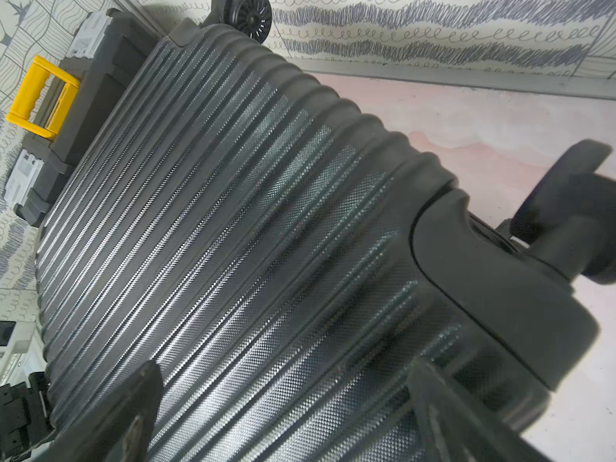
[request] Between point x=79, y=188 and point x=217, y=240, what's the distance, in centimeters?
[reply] Approximately 19.2 cm.
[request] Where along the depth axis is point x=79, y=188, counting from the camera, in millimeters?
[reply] Close to 232 mm.
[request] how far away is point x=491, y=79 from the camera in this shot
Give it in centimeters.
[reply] Close to 35.3 cm.
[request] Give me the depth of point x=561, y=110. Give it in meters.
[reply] Looks like 0.318 m.
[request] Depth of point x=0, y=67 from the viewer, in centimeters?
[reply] About 43.4 cm from the camera.
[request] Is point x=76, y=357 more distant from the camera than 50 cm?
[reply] nope
